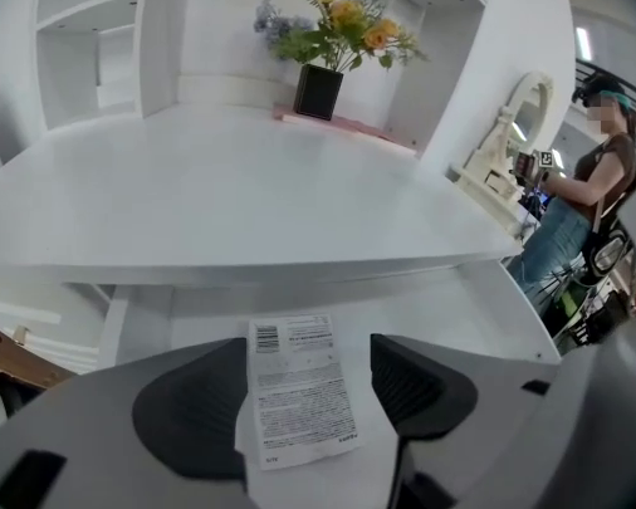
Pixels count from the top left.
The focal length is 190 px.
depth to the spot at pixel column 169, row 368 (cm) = 4.7
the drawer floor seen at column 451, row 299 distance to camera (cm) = 29.6
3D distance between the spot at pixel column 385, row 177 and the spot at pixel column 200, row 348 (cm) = 29.6
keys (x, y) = can't see any keys
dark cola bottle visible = 0
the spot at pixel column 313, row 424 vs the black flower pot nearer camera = spot at pixel column 313, row 424
